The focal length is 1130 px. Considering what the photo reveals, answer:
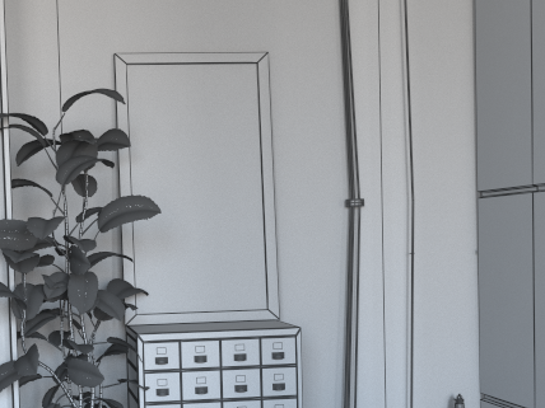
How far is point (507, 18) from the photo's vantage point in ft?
14.4

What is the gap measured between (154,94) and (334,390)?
1869 mm

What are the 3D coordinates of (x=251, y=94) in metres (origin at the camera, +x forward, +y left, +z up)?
(6.07, 0.12, 0.57)

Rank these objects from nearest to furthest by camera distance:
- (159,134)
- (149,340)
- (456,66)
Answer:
1. (149,340)
2. (159,134)
3. (456,66)

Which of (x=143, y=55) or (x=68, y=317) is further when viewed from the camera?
(x=143, y=55)

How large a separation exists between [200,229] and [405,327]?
1277mm

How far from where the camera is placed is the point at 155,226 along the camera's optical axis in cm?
588

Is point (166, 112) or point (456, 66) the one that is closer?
point (166, 112)

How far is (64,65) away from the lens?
5.91 meters

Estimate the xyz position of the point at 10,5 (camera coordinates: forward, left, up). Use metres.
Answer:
(5.86, 1.35, 1.02)

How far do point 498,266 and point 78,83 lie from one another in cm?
254

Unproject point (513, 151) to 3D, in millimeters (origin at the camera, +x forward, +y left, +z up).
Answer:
(4335, -892, 188)

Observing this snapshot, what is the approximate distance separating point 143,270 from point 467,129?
1959 millimetres

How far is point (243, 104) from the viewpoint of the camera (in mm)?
6058

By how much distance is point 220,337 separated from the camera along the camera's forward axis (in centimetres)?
535

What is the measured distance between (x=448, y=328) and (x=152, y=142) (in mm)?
1931

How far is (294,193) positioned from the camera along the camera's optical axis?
6147 mm

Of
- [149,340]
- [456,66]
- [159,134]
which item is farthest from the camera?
[456,66]

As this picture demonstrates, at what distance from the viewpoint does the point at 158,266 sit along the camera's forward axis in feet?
19.2

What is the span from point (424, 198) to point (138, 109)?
5.38 ft

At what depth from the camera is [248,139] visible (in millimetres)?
6040

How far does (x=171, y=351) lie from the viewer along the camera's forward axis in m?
5.30

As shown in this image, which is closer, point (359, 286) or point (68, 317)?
point (68, 317)
